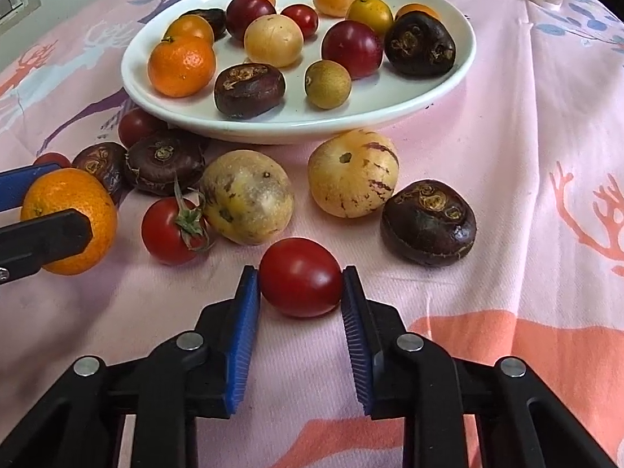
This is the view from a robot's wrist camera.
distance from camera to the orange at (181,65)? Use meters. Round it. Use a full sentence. The orange at (181,65) lies at roughly 0.19 metres from the camera.
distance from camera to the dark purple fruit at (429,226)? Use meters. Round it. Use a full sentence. The dark purple fruit at (429,226) lies at roughly 0.13 metres from the camera.
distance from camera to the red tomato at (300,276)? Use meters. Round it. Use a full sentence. The red tomato at (300,276) lies at roughly 0.11 metres from the camera.
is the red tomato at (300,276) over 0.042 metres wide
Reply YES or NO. NO
